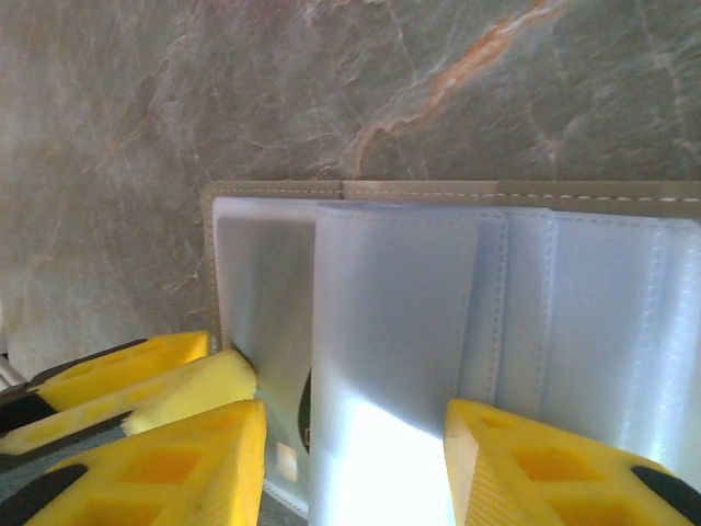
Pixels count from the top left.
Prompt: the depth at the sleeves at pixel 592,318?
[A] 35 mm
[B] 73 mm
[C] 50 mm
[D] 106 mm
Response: B

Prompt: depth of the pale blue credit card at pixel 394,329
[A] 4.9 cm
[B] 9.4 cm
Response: B

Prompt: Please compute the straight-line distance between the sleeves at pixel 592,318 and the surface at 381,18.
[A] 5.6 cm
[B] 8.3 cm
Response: B

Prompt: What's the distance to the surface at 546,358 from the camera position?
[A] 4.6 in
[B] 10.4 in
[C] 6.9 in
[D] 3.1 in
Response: D

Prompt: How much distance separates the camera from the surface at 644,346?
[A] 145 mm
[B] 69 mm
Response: B

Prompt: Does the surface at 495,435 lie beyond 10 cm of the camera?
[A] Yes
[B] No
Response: B

